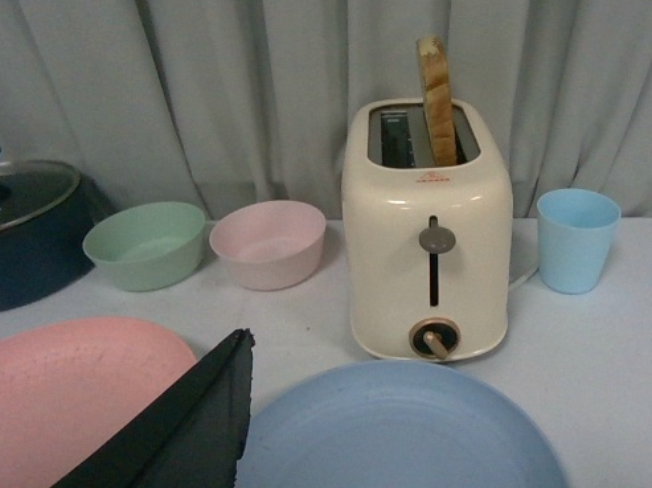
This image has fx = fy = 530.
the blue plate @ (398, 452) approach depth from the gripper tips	15.3 cm.
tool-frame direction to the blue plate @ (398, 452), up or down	Down.
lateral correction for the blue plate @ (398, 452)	Left.
